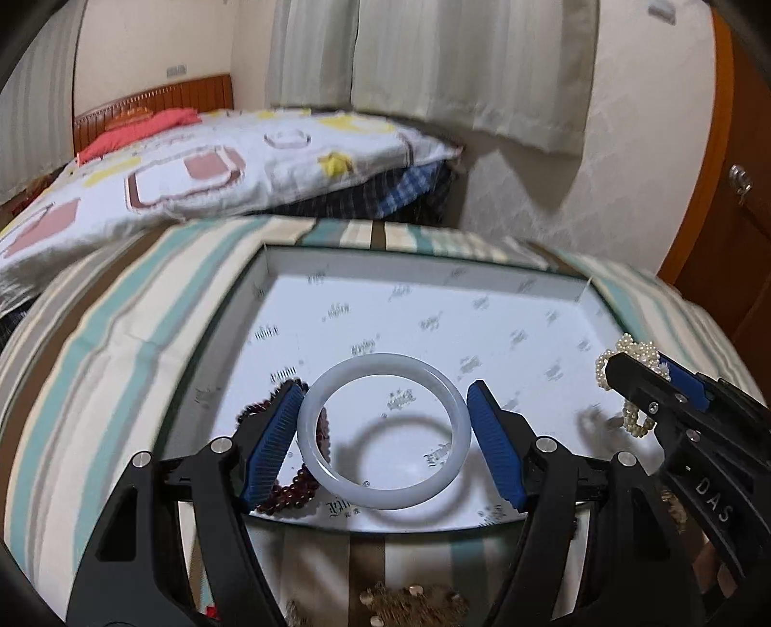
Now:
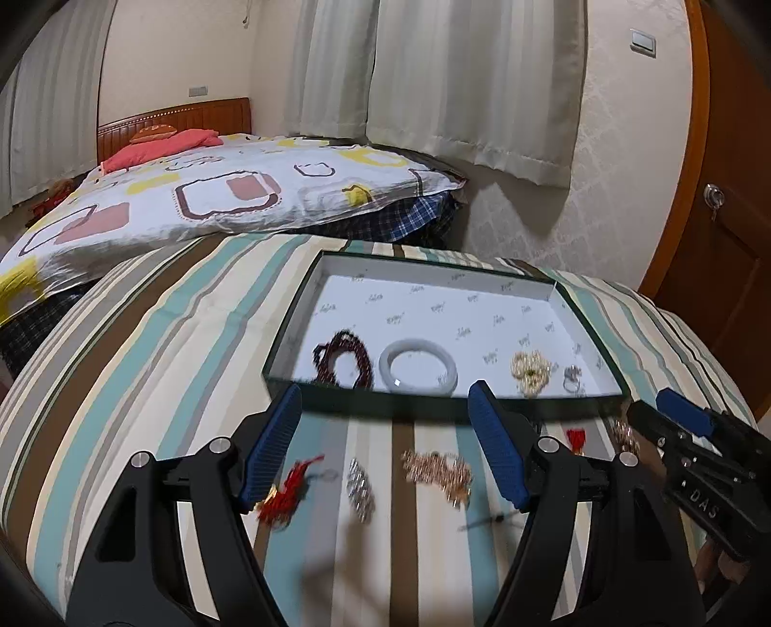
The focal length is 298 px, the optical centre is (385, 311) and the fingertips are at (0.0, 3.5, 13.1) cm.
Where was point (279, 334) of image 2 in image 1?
[182, 384]
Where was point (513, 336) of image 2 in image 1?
[538, 367]
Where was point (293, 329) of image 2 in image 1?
[211, 371]
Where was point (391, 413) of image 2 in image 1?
[349, 529]
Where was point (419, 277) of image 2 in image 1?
[405, 273]
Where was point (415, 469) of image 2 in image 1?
[385, 612]
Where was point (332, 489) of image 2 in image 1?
out of view
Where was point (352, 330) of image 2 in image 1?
[298, 373]
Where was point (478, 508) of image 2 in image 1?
out of view
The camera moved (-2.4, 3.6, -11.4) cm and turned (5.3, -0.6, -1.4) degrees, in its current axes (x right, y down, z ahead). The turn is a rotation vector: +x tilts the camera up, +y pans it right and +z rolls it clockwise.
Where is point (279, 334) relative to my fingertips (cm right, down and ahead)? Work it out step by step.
Match in image 1: (182, 384)
Lens distortion: too large to triangulate
Depth: about 23.1 cm
Right of the camera: about -8.7 cm
Down from the camera: about 1.9 cm
From the fingertips = (right, down, depth) - fingertips = (-8.7, 1.9, 23.1) - (0.0, 3.5, 13.1) = (-8.7, -1.6, 10.0) cm
Would the fingertips close on that exact spot? no
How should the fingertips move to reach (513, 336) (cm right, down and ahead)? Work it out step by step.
Match in image 1: (538, 367)
Lens distortion: large, but it has little effect on this depth
Without the rotation = (538, 367) rotated by (-5.3, 0.6, 1.4) degrees = (544, 400)
Disparity in y = 400 - 336 = 64 px
Pixels from centre = 400 - 311 = 89 px
Depth = (focal length * move down - pixels from centre * move ahead) / disparity = (298 * 3.6 - 89 * (-11.4)) / 64 = (1072.8 - (-1014.6)) / 64 = 2087.4 / 64 = 32.6 cm
Right of the camera: about 15.0 cm
Down from the camera: about 3.0 cm
From the fingertips = (right, down, depth) - fingertips = (15.0, 3.0, 32.6) - (0.0, 3.5, 13.1) = (15.0, -0.5, 19.5) cm
Would the fingertips close on that exact spot? no
